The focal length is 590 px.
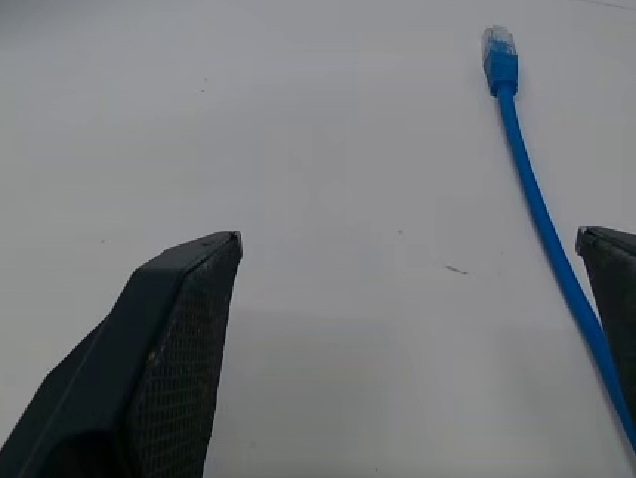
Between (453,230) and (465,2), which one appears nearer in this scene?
(453,230)

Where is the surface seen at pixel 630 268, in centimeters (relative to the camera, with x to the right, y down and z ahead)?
(4.6, 0.4, 8.3)

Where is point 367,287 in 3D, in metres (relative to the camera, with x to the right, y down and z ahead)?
(0.012, 0.012, 0.141)

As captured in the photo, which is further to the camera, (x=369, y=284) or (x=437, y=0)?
(x=437, y=0)

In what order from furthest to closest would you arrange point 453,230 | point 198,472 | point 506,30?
point 506,30, point 453,230, point 198,472

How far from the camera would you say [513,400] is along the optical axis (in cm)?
12.6

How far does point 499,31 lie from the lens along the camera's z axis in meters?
0.22

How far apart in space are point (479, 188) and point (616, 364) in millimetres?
87

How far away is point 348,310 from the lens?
13.6 centimetres

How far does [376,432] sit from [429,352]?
0.02m

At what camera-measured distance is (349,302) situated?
0.14 m

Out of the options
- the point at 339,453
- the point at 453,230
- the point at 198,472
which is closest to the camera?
the point at 198,472

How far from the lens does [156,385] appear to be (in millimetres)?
66

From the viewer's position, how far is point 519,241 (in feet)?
0.52

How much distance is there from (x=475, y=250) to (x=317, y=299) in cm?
4.6

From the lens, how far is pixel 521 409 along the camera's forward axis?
0.408 feet

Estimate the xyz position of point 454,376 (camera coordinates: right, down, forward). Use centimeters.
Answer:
(3.0, 3.0, 12.8)

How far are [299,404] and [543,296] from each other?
6.9 cm

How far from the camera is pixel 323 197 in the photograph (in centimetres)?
15.9

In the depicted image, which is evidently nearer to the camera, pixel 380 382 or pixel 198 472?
pixel 198 472

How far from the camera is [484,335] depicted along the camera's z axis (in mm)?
136

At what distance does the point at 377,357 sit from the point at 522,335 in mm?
36

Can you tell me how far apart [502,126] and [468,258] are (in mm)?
62
